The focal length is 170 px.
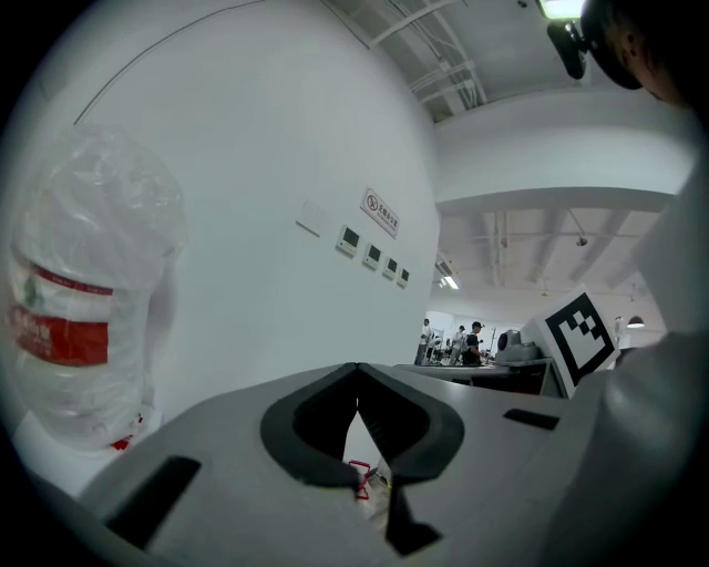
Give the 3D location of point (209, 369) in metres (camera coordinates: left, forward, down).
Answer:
(0.357, 0.310, 0.214)

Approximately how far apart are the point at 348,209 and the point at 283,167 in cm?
26.1

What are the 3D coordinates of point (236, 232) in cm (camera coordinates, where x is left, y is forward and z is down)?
(28.5, 34.6, -12.5)

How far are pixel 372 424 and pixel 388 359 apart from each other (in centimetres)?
81.0

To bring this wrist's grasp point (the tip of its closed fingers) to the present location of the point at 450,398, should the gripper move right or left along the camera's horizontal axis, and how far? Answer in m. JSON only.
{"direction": "right", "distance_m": 0.036}

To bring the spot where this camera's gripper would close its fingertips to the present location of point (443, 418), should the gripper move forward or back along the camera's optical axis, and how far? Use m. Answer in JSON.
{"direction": "back", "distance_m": 0.061}

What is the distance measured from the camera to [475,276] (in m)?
4.406

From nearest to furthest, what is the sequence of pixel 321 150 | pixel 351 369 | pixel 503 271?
pixel 351 369, pixel 321 150, pixel 503 271

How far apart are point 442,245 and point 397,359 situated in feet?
12.355

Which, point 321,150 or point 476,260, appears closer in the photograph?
point 321,150

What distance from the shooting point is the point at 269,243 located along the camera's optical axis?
40.6 cm

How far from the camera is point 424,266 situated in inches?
40.48

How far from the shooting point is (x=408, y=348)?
95.4 centimetres

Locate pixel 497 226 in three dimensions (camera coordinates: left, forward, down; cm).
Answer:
(-278.7, 255.4, -110.8)

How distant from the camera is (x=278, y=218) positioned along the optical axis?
0.415 meters

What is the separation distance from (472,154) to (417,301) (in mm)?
1358

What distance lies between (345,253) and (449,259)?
457.6 cm

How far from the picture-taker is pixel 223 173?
300 mm

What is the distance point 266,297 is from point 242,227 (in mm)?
188

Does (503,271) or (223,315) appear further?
(503,271)

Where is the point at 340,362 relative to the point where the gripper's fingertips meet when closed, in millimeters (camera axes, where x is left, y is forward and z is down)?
(59, 484, 247)

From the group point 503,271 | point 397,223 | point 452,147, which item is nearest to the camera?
point 397,223

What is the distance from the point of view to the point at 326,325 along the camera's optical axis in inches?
21.43

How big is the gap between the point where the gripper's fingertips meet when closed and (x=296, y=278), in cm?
40.1

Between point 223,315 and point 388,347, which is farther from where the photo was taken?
point 388,347

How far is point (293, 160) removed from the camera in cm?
41.6

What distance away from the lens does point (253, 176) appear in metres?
0.352
